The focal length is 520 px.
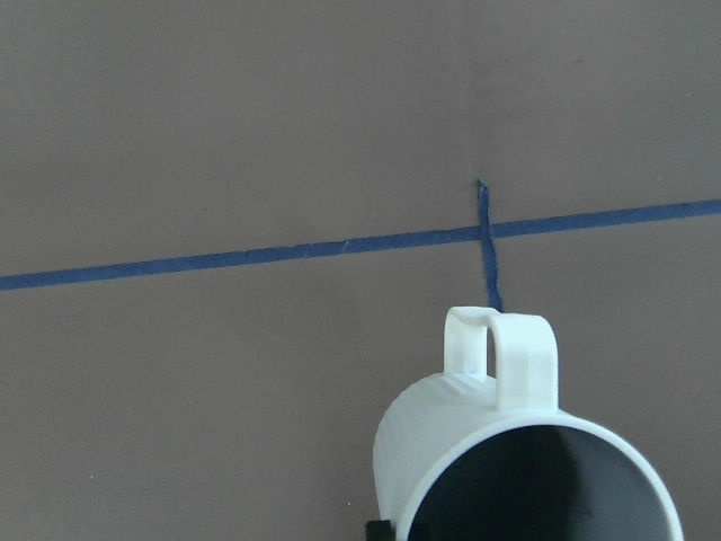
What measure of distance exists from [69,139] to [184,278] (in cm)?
12.7

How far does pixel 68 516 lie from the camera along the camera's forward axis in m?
0.364

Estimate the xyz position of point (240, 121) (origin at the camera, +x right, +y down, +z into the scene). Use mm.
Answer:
(-83, -105, 361)

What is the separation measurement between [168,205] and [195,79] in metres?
0.089

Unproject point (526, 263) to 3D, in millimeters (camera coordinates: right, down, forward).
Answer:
(112, -7, 355)

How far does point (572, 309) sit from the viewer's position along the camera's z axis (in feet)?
1.160

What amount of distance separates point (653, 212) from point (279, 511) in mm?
325

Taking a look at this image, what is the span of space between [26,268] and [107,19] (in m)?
0.183

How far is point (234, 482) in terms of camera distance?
360 mm

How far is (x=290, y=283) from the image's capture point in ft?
1.181

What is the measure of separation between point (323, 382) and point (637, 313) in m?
0.216

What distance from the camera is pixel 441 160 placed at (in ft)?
1.171

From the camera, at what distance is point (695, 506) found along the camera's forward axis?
35.0cm

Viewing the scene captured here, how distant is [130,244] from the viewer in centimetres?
36.4

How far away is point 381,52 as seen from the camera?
1.176 feet

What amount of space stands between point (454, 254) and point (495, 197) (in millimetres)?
47

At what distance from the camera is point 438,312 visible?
35.6 centimetres

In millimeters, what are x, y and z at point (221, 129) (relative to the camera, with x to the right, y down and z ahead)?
(-96, -100, 362)
